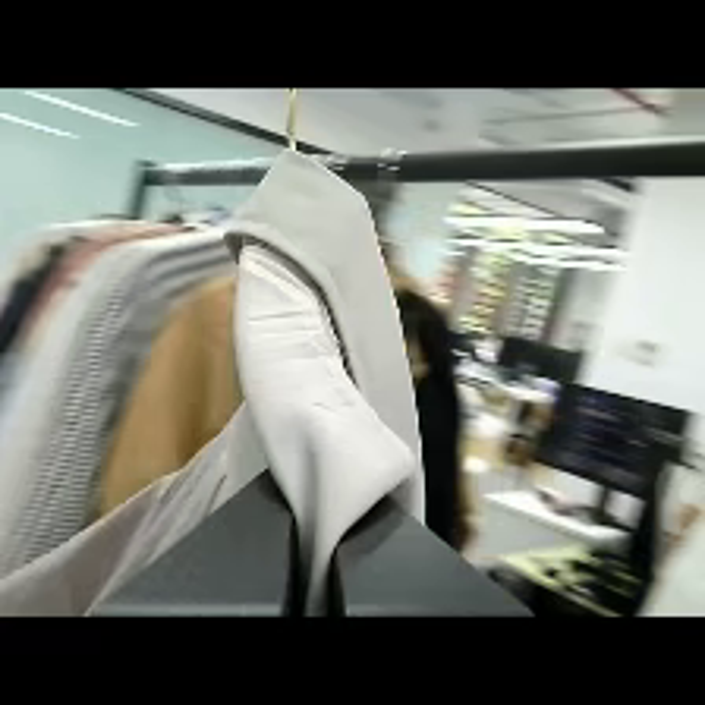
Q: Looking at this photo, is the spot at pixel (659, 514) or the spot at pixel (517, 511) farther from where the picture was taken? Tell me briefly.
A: The spot at pixel (517, 511), I'd say.
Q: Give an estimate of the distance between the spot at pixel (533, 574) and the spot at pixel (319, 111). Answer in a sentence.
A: The distance is about 12.7 feet.
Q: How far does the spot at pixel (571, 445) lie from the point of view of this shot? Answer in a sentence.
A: The spot at pixel (571, 445) sits about 12.6 feet away.
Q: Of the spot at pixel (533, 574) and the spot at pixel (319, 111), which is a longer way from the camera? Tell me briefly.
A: Probably the spot at pixel (319, 111).
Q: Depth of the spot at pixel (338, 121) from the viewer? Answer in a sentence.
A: It's 16.6 feet away.
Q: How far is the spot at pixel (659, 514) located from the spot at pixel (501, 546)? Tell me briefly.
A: Around 4.5 feet, point to point.
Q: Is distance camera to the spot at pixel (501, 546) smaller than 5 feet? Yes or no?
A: no
